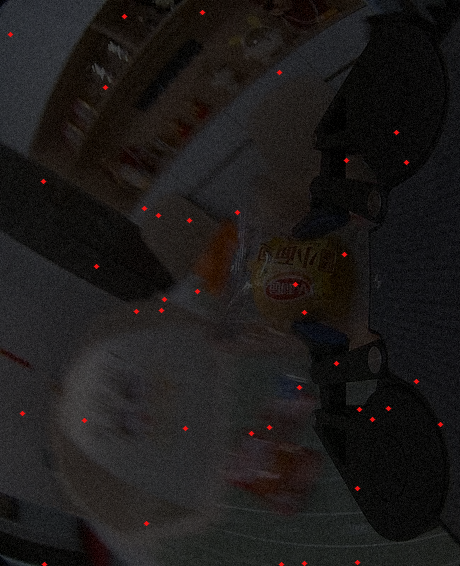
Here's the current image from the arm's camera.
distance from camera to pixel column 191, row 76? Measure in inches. 40.5 in
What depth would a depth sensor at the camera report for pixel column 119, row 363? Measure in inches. 17.8 in
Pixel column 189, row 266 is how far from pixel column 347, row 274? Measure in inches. 55.3 in
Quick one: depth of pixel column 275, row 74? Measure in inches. 31.2 in
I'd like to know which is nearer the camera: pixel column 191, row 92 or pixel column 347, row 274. pixel column 347, row 274
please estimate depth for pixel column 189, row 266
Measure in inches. 58.8 in
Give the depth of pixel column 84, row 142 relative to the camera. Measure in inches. 43.5 in
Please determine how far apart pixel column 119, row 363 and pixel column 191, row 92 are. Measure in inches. 51.7 in
